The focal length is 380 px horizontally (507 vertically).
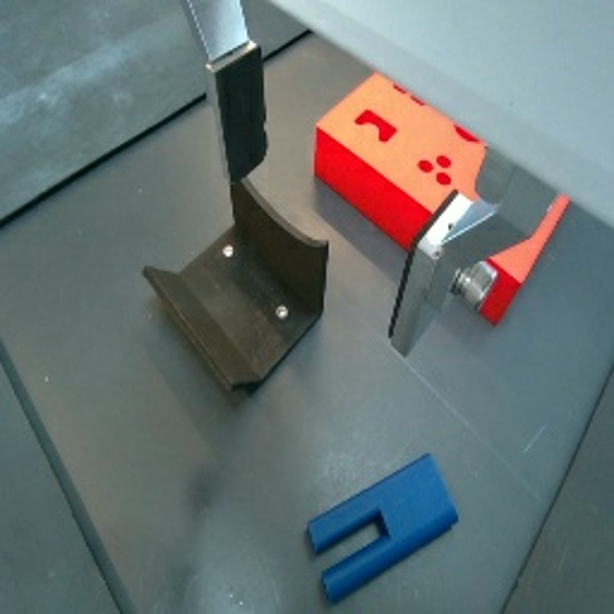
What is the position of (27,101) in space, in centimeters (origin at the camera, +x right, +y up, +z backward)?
(-28.9, 16.3, -39.4)

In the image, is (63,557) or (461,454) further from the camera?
(461,454)

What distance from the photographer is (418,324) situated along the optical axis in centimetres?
12.4

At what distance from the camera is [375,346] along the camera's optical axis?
0.33 meters

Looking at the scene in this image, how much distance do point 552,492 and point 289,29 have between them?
0.54m

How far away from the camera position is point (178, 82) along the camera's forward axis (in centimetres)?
47.0

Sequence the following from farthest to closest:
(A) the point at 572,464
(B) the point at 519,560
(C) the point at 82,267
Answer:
1. (C) the point at 82,267
2. (A) the point at 572,464
3. (B) the point at 519,560

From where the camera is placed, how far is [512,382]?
1.054 feet

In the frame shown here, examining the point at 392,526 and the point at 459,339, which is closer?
the point at 392,526

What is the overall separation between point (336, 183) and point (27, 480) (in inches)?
13.29

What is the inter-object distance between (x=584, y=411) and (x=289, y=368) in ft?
0.82

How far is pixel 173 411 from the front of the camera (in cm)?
30.5

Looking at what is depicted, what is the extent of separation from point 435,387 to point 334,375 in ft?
0.28

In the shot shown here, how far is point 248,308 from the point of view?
0.34 metres

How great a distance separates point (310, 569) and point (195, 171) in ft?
1.09

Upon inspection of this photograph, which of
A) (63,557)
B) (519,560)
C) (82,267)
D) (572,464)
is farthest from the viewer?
(82,267)

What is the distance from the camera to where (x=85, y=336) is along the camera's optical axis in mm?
333

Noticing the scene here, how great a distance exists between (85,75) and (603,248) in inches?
22.98

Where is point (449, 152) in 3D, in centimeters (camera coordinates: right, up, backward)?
(15.2, 11.7, -37.7)

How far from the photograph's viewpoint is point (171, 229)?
391 mm

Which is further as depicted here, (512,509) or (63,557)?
(512,509)

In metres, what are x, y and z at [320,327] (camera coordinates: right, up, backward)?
(0.019, -0.014, -0.342)

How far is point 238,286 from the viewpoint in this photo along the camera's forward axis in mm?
352
